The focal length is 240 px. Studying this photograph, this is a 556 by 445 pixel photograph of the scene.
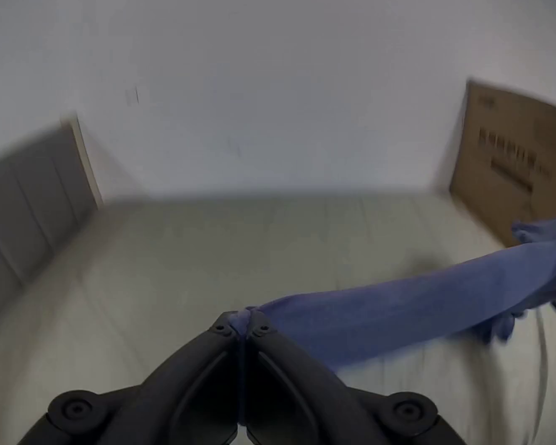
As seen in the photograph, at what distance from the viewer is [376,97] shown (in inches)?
26.95

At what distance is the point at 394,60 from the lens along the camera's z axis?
614 millimetres

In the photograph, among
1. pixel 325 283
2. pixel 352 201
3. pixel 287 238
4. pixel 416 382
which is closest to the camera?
pixel 416 382

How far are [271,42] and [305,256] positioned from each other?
611mm

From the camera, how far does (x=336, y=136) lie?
0.75 metres

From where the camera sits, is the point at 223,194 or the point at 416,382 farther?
the point at 223,194

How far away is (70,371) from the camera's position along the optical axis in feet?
0.81

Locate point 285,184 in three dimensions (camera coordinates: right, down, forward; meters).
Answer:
(0.027, -0.133, 0.840)

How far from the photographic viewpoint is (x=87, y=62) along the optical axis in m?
0.50

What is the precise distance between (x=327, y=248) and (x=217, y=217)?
331 mm

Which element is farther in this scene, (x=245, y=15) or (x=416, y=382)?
(x=245, y=15)

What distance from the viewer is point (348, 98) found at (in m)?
0.68

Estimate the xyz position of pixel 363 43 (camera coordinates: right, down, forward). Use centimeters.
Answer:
(29.1, -55.0, 58.4)

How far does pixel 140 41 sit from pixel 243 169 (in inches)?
22.17

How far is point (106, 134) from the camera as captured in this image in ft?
2.18

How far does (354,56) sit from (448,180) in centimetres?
66.3

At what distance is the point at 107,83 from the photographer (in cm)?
56.3

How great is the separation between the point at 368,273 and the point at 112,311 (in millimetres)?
541

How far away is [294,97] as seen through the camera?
67.4 centimetres

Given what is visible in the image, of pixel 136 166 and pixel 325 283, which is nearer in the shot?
pixel 325 283

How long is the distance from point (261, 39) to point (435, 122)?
686 millimetres

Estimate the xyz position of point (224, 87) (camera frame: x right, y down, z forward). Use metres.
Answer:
(-0.154, -0.414, 0.636)

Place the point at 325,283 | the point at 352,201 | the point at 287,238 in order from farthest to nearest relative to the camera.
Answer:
the point at 352,201 > the point at 287,238 > the point at 325,283
